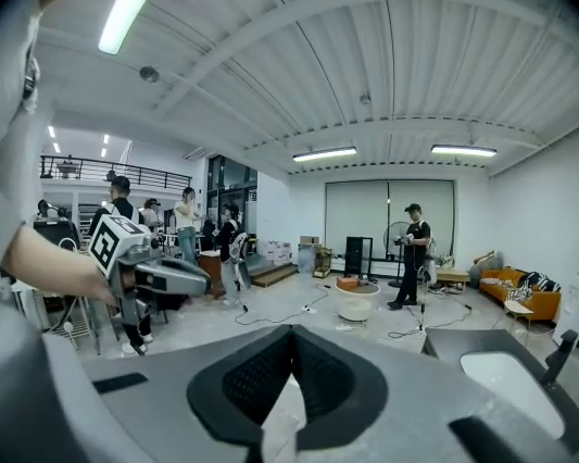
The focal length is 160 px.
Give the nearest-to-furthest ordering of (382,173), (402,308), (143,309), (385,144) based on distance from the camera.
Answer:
1. (143,309)
2. (402,308)
3. (385,144)
4. (382,173)

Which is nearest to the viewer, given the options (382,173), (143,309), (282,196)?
(143,309)

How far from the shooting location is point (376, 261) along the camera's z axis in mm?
4023

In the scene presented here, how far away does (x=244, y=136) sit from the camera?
2.894 m

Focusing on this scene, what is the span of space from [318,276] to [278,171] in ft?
10.451

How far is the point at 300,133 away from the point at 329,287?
3108 mm

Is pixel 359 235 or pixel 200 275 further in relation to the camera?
pixel 359 235

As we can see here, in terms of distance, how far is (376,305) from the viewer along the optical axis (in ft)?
7.735

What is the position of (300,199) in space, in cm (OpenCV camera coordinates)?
(34.0, -101.2, 513.7)

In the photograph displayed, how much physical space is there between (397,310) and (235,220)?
113.70 inches

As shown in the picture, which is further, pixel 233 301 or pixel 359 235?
pixel 359 235

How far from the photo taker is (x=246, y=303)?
2.471 m

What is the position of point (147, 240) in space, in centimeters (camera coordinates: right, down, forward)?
(-23.4, 1.1, 22.1)

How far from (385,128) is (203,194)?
8056 mm

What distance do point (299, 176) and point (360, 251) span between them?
2942 mm

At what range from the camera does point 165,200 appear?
7.061 metres

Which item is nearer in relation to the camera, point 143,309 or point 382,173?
point 143,309

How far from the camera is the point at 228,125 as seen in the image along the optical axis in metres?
2.485

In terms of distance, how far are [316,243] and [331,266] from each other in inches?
32.88

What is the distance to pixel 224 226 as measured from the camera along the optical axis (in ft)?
7.394

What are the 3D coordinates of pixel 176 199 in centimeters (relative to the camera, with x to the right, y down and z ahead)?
(-588.9, -176.4, 761.0)

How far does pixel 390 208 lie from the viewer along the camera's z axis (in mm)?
3993

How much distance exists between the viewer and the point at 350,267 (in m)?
3.972
